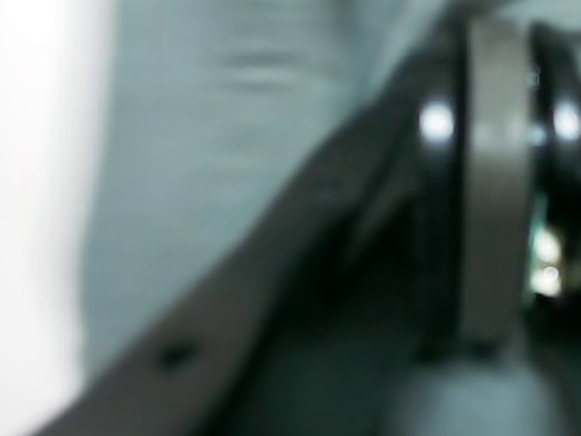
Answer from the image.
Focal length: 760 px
Say the depth of the surface at [71, 10]. [centimeters] Roughly is fine. Tell me briefly. It's roughly 15 cm from the lens.
Estimate the real-world distance between the surface at [557, 196] and the surface at [404, 132]. [centimeters] Roughly is fine. Tell me briefly. About 2 cm.
From where this photo was taken, how far away is the surface at [400, 173]? [centimeters] Roughly is fine. Tell me briefly. I'd estimate 9 cm.
From the camera's point of view, how much farther is the surface at [60, 143] than the surface at [323, 225]? [centimeters] Roughly is fine. Tell me briefly. Around 7 cm deeper.
I'd like the distance from the camera to the surface at [449, 187]. [centimeters] Roughly is fine. Tell me briefly. That's 10 cm.
camera to the surface at [557, 196] distance pls
[centimeters] Roughly is fine. Tell me briefly. Estimated at 9 cm.
How far away from the viewer does the surface at [404, 132] sit? [centimeters] Roughly is fine. Tell me briefly. About 10 cm from the camera.
How far is it from the surface at [71, 10] over to the surface at [449, 187]? [centimeters] Roughly is fine. Tell me briefly. approx 9 cm
